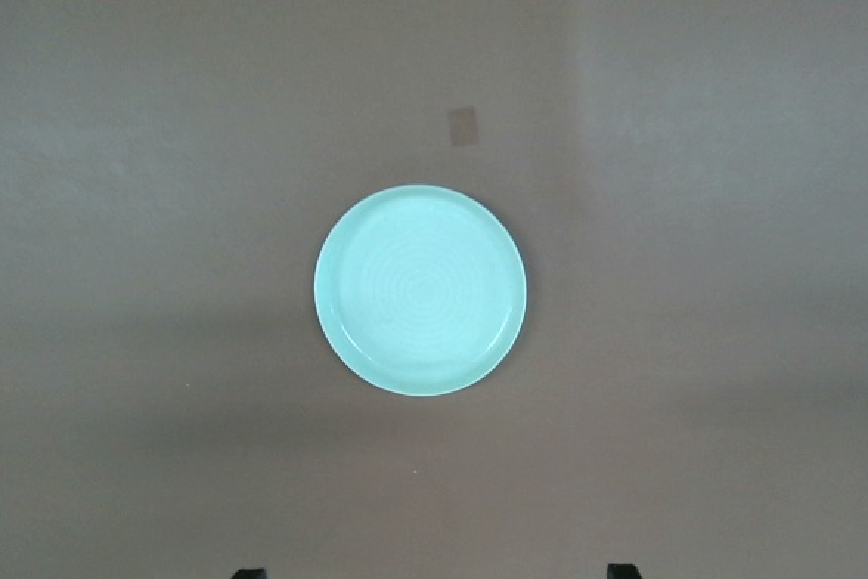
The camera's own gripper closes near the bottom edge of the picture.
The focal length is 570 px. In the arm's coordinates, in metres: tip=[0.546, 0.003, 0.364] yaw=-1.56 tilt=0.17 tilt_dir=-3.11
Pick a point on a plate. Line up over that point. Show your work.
Plate: pixel (421, 291)
Spot straight below the gripper: (464, 326)
Gap right in the image ~ -0.038 m
Gap up in the image ~ 0.032 m
Image right, in the arm's axes = (cos(yaw), sin(yaw)) = (cos(-1.56), sin(-1.56)) = (0.011, -1.000)
Image up, in the arm's axes = (-sin(yaw), cos(yaw)) = (1.000, 0.011)
Move = gap right * image right + gap up * image up = -0.038 * (0.011, -1.000) + 0.032 * (1.000, 0.011) = (0.032, 0.038) m
Goal = tip + move = (0.546, 0.003) + (0.032, 0.038) = (0.578, 0.041) m
Distance to move = sqrt(0.032**2 + 0.038**2) = 0.050 m
Lined up before the move (within 0.02 m)? 0.050 >= 0.02, so no
